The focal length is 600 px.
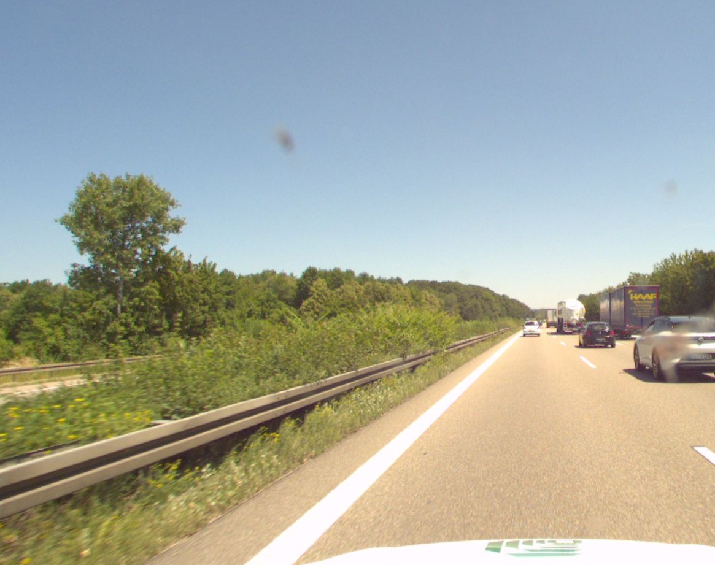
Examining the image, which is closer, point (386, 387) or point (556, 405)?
point (556, 405)

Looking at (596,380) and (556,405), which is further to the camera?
(596,380)

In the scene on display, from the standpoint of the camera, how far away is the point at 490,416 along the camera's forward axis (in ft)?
30.1

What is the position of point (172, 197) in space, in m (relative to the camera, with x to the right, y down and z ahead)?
(-11.04, -5.23, 43.43)

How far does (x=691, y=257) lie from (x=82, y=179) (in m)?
56.1

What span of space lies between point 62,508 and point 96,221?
39768mm

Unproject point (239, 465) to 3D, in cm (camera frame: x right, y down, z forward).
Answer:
(-109, 181, 639)

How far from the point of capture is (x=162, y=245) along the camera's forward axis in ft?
142

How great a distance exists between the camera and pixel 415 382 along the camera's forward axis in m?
13.5

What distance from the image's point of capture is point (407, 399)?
12.0m

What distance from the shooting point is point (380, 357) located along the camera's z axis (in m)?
12.4

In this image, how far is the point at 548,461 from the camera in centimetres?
596

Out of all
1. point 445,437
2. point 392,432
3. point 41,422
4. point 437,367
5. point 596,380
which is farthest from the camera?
point 437,367

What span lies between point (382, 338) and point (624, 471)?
9611 mm

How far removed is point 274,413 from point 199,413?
1.58 m

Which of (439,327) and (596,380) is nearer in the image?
(596,380)

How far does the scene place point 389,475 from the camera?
236 inches

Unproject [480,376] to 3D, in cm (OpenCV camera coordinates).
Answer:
(339, 256, 1600)

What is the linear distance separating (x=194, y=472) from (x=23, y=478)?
1955mm

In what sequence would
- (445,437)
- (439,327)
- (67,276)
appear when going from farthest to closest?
(67,276)
(439,327)
(445,437)

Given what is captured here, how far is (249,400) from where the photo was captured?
700 cm

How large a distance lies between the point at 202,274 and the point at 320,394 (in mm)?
43133

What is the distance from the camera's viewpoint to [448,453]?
685 cm
